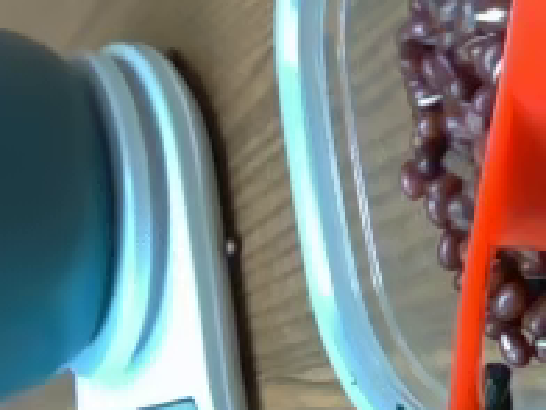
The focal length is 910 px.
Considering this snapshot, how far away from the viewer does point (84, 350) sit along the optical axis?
1.299 feet

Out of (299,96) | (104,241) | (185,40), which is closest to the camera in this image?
(299,96)

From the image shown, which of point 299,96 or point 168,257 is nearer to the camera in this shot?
point 299,96

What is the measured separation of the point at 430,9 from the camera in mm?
168

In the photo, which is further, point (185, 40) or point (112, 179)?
point (185, 40)

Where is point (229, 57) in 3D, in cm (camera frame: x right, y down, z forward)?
(-1.6, -6.0, 37.5)

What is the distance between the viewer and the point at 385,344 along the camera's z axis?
6.23 inches

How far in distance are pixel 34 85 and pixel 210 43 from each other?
0.07 m

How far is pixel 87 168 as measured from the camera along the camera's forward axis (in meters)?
0.36

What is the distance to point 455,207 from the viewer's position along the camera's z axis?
16.8 cm

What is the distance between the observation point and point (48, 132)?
0.35 meters

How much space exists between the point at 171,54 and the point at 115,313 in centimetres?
12.3

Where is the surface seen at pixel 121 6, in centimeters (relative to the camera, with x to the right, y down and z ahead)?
(-7.5, -10.2, 48.9)

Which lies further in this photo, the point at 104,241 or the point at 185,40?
the point at 185,40

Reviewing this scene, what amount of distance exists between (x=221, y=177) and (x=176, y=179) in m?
0.02

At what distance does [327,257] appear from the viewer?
0.17 metres

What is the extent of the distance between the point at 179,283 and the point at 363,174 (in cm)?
20.3

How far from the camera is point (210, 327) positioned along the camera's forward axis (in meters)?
0.35

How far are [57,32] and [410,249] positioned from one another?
18.34 inches

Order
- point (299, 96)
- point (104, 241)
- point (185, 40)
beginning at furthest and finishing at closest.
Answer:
point (185, 40) → point (104, 241) → point (299, 96)

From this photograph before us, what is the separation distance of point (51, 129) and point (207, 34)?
79 mm

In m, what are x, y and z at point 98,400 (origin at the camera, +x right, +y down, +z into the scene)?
(-0.077, 0.090, 0.452)

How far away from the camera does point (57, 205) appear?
0.35 meters
